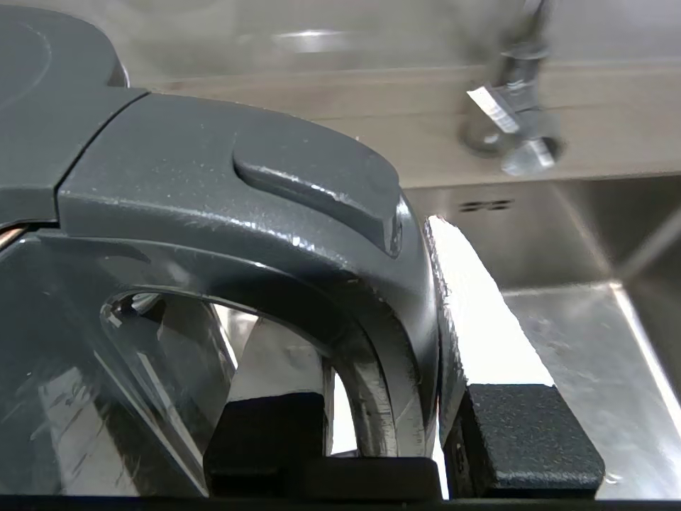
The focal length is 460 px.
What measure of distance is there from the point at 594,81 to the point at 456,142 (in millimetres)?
155

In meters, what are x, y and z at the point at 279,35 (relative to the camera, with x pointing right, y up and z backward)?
(-0.050, 0.181, -0.380)

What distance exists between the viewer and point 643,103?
0.47 m

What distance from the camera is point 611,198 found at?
461 mm

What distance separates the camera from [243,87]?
420mm

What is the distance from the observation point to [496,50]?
0.40 m

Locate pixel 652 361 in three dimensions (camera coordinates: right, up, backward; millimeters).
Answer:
(383, -130, -561)

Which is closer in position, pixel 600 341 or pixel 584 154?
pixel 584 154

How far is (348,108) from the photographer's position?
1.460ft

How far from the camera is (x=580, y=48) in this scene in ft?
1.42

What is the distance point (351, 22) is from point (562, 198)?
257mm

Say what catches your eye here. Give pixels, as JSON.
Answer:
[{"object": "electric kettle", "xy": [234, 191]}]

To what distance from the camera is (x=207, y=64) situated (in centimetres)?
39.6

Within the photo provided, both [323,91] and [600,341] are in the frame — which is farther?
[600,341]

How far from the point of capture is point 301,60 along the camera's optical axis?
15.84 inches

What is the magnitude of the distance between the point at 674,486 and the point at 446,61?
51.0 cm

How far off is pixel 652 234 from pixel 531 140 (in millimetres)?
260
